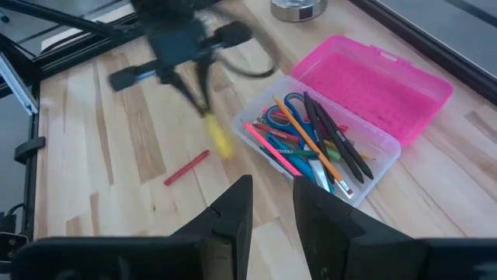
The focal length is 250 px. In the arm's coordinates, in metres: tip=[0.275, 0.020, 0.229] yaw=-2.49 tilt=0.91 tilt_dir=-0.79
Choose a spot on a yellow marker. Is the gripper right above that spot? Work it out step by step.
Yellow marker: at (223, 144)
Where the gripper would land: (290, 256)
Offset right in the image ≈ -0.097 m
Offset up in the image ≈ 0.173 m
Image right, in the arm's axes = (cos(yaw), sin(yaw)) = (cos(-2.49), sin(-2.49)) = (-0.795, -0.606)
Image up, in the arm's axes = (-sin(yaw), cos(yaw)) = (0.606, -0.795)
Move = offset right · image right + offset up · image up = -0.097 · (-0.795, -0.606) + 0.173 · (0.606, -0.795) = (0.182, -0.079) m
Target = tip + move = (0.275, 0.020) + (0.182, -0.079) = (0.457, -0.059) m
Distance to move = √(0.182² + (-0.079)²) = 0.198 m
Lined up (within 0.02 m)? 0.198 ≥ 0.02, so no
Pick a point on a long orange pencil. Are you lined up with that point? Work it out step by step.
Long orange pencil: at (349, 193)
Where the gripper would land: (290, 256)
Offset right in the image ≈ 0.084 m
Offset up in the image ≈ 0.074 m
Image right, in the arm's axes = (cos(yaw), sin(yaw)) = (cos(-2.49), sin(-2.49)) = (-0.795, -0.606)
Image up, in the arm's axes = (-sin(yaw), cos(yaw)) = (0.606, -0.795)
Move = offset right · image right + offset up · image up = 0.084 · (-0.795, -0.606) + 0.074 · (0.606, -0.795) = (-0.022, -0.110) m
Target = tip + move = (0.275, 0.020) + (-0.022, -0.110) = (0.253, -0.090) m
Distance to move = √((-0.022)² + (-0.110)²) = 0.112 m
Lined up (within 0.02 m)? 0.112 ≥ 0.02, so no
